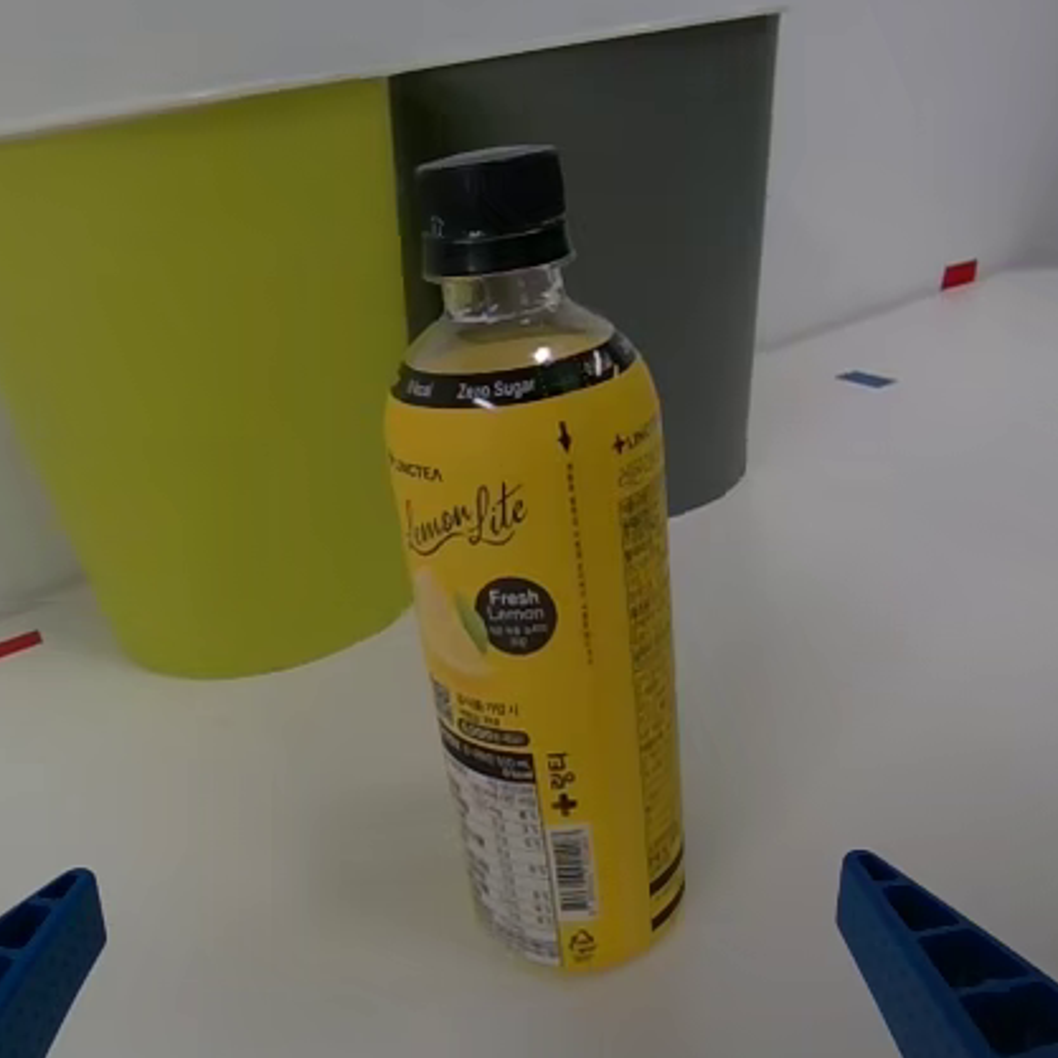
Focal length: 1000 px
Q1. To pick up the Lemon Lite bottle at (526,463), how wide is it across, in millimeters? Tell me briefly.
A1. Measured across, the Lemon Lite bottle at (526,463) comes to 58 mm.

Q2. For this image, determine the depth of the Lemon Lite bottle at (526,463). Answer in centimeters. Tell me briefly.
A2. Along the camera's viewing axis, the Lemon Lite bottle at (526,463) is 20.2 cm out.

